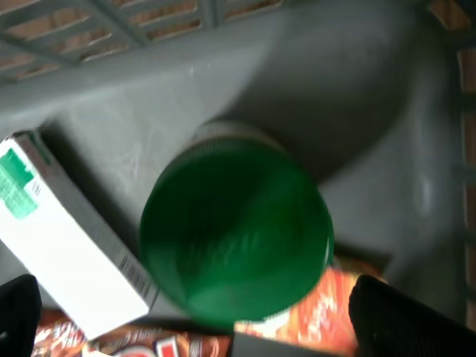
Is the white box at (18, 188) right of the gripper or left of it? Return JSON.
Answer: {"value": "left"}
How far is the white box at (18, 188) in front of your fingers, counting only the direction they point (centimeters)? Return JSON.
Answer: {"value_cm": 8}
